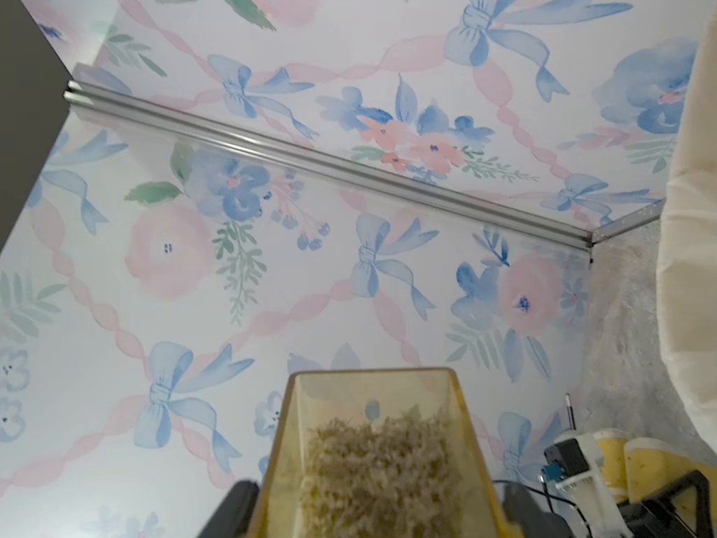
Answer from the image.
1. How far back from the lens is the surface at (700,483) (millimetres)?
About 454 mm
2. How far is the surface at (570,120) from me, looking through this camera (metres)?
About 0.569 m
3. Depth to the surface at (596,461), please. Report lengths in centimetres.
About 46.5 cm
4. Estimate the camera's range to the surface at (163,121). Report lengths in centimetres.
About 79.4 cm
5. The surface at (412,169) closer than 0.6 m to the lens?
No
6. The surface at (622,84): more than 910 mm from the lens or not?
No
